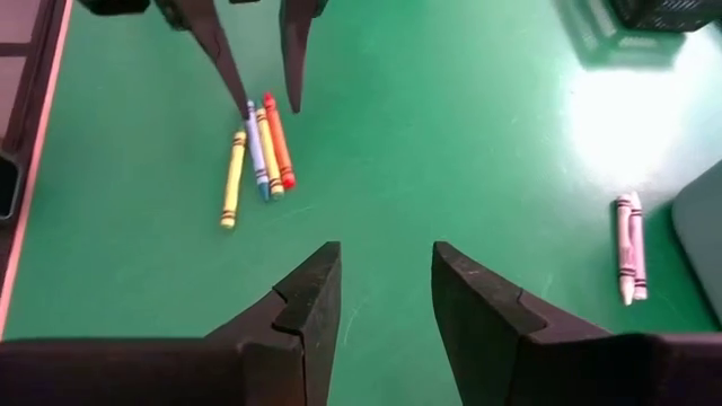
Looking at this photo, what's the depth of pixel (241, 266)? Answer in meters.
I'd say 0.244 meters.
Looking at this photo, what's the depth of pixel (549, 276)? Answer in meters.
I'd say 0.267 meters.
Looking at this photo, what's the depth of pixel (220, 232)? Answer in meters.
I'd say 0.252 meters.
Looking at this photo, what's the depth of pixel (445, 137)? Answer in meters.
I'd say 0.313 meters.
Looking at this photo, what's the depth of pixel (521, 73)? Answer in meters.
I'd say 0.359 meters.
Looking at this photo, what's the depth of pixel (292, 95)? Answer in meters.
I'd say 0.228 meters.
